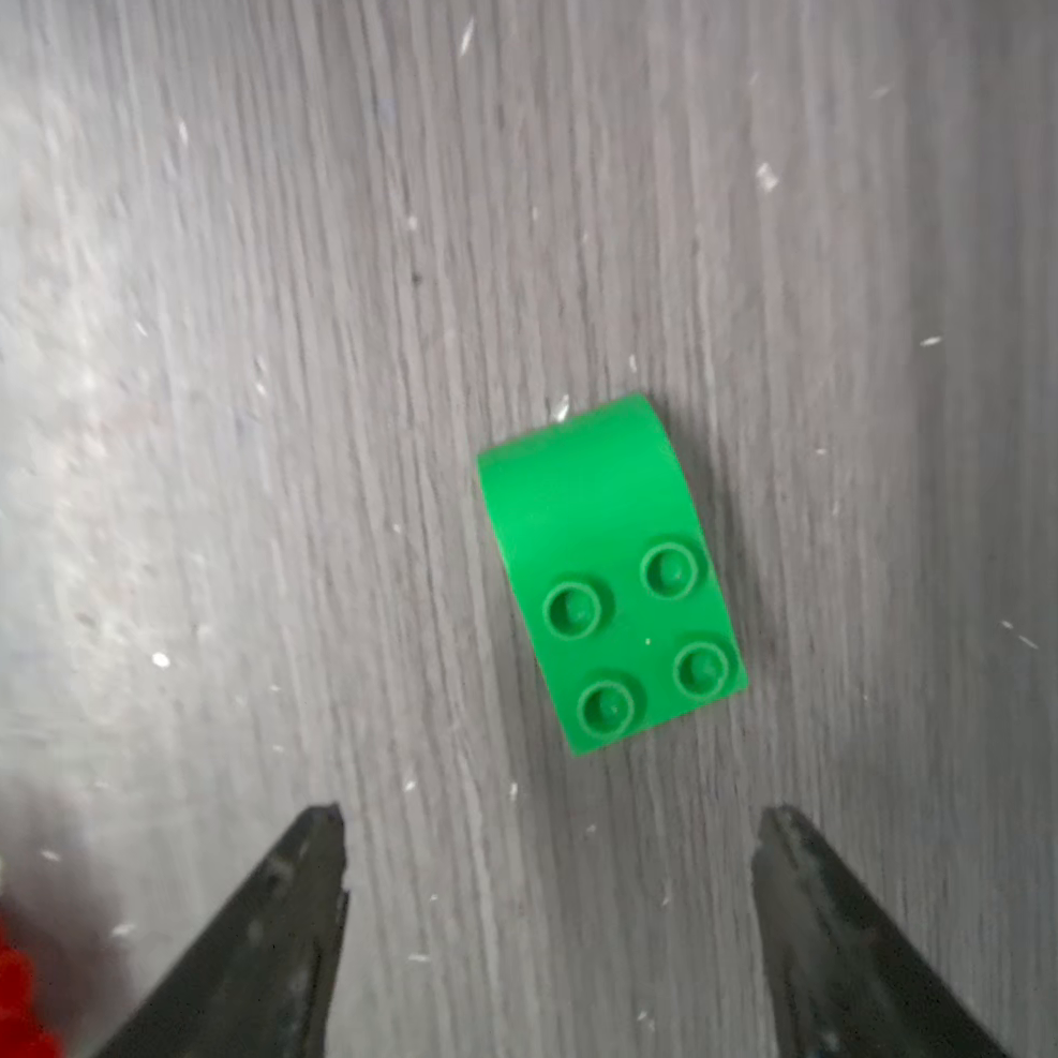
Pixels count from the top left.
The estimated depth of the green lego brick at pixel (584, 489) from the camera is 11.4 centimeters.
Side to side, the width of the green lego brick at pixel (584, 489) is about 3.1 centimeters.
